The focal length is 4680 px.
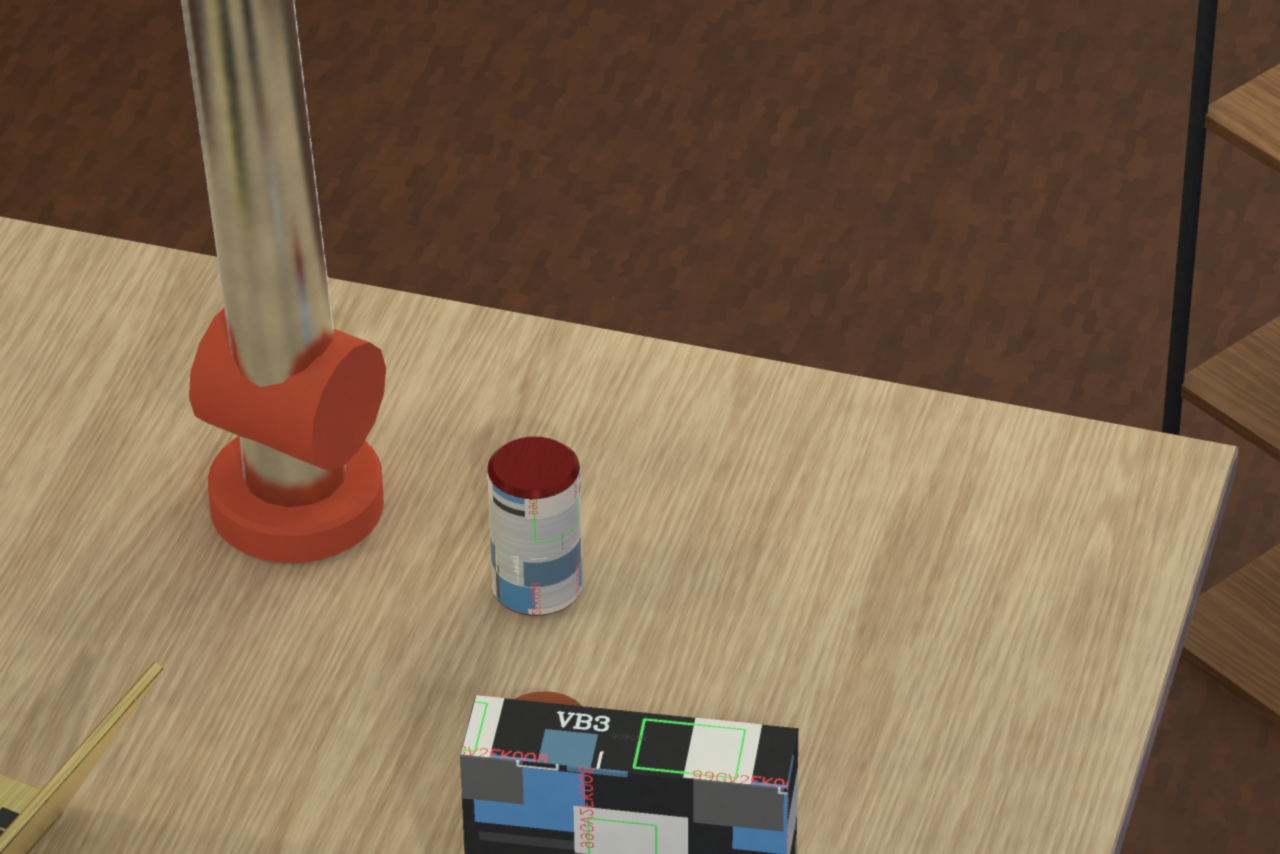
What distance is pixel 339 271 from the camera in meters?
4.770

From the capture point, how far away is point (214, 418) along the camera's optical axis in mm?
3391

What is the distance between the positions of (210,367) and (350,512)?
6.04 inches

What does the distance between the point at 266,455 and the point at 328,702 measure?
0.197m

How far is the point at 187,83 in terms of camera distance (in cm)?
501.3

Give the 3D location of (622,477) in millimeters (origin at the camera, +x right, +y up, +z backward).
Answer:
(-13, -38, -3501)

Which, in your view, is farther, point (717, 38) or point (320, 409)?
point (717, 38)

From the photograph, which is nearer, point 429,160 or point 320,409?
point 320,409

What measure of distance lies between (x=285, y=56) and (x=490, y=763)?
54.7 cm

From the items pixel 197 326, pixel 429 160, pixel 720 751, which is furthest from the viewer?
pixel 429 160

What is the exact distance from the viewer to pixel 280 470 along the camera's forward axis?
340.5 centimetres

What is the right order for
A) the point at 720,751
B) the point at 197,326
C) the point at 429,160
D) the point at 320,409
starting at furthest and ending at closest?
1. the point at 429,160
2. the point at 197,326
3. the point at 320,409
4. the point at 720,751

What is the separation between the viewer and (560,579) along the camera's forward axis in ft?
11.045

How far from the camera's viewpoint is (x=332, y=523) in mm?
3416

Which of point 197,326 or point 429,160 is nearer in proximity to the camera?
point 197,326

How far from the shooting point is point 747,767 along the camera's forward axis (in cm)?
288.2

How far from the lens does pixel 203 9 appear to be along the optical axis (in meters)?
3.114

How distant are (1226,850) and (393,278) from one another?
1.118 metres

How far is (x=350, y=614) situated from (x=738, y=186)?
1.560m

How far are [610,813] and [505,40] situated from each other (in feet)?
7.423

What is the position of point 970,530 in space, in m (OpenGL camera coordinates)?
(0.244, -0.076, -3.453)

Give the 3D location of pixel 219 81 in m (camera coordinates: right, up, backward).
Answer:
(-0.283, 0.233, -3.153)

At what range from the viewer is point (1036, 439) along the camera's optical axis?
353.0 centimetres
